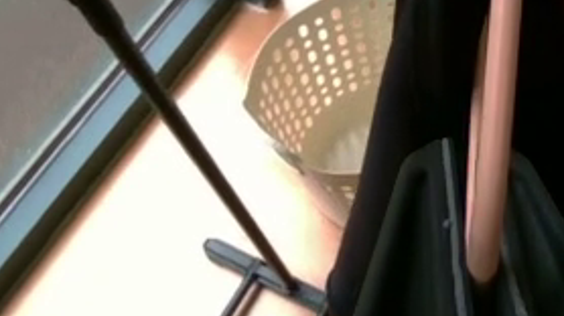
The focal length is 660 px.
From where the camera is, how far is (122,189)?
1.451 metres

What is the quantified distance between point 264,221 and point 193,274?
167mm

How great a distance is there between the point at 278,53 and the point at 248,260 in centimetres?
39.0

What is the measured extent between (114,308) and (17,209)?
0.289 metres

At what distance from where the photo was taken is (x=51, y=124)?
1467 millimetres

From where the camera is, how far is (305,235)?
51.10 inches

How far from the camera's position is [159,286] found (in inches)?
51.52

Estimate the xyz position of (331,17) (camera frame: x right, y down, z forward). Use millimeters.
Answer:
(96, -256, 1220)

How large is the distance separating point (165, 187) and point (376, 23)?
0.554 meters

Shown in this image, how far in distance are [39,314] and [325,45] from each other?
0.741 meters

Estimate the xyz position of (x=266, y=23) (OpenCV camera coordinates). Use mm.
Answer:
(-25, -318, 1620)

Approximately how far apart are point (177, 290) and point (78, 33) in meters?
0.560

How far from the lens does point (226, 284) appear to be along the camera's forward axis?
4.190ft

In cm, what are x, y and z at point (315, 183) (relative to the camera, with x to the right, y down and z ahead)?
(5.9, 4.2, 107.8)

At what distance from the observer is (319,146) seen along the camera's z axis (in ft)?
4.410

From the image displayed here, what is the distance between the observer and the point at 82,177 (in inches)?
56.77

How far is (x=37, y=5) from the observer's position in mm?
1340

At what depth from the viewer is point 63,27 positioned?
140.8cm
